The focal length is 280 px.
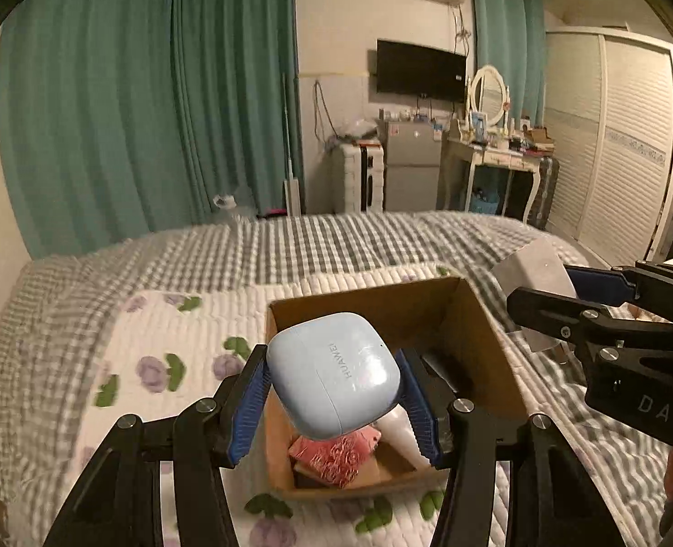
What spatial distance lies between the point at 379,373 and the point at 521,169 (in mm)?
2352

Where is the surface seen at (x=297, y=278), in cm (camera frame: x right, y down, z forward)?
(-6.3, 0.9, 45.7)

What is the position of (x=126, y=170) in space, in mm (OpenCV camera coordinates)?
(-1071, -537, 1065)

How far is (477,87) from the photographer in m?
1.699

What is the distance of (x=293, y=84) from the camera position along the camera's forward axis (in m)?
1.705

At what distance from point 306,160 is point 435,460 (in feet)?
7.261

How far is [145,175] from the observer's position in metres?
1.271

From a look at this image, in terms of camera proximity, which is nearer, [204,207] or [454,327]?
[454,327]

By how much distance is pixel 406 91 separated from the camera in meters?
1.745

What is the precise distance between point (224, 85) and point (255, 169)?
2.454 ft

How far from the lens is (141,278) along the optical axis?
1.275 feet

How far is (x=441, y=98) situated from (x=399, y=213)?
1.835 meters

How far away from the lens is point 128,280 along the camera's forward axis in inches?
14.89

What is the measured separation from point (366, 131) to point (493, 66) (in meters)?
1.384

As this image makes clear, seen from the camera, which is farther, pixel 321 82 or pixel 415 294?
pixel 321 82

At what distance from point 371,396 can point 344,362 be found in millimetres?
16

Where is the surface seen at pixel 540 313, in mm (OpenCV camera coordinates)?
(92, 17, 101)

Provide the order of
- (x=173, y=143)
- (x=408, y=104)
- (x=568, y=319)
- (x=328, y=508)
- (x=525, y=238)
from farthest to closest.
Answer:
1. (x=408, y=104)
2. (x=173, y=143)
3. (x=525, y=238)
4. (x=328, y=508)
5. (x=568, y=319)

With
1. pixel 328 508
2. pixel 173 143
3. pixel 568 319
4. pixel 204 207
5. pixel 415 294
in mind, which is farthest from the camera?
pixel 204 207

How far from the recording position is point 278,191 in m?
2.189

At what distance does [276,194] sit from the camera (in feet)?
7.201

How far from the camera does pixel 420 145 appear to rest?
67.05 inches
